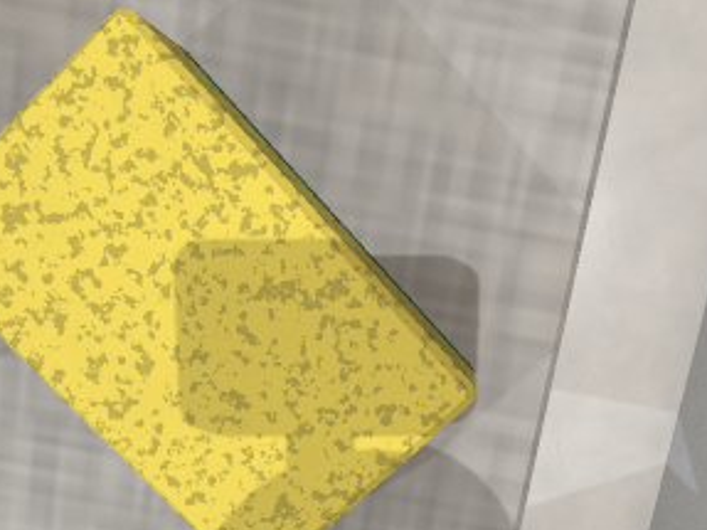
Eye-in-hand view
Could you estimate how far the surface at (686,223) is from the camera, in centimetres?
Estimated at 92.8 centimetres.
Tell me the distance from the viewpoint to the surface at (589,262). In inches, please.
Depth: 37.4 inches.
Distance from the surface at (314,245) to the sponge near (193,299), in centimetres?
Approximately 2.9 centimetres.
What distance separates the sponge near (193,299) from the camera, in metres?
Maybe 0.154 metres.
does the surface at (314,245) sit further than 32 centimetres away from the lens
Nope.
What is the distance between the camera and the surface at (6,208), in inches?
Its depth is about 6.3 inches.
